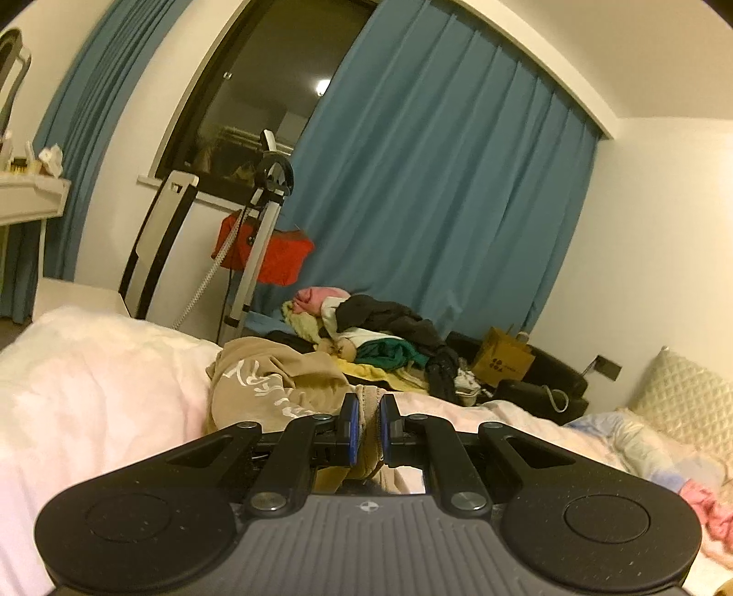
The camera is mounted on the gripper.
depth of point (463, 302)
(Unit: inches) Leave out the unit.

69.9

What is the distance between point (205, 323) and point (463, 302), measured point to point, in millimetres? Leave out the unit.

1309

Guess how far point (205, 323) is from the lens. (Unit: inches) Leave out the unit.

58.0

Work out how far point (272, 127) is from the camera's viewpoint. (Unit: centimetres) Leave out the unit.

148.9

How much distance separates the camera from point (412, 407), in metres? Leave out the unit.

0.693

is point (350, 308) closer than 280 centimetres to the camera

Yes.

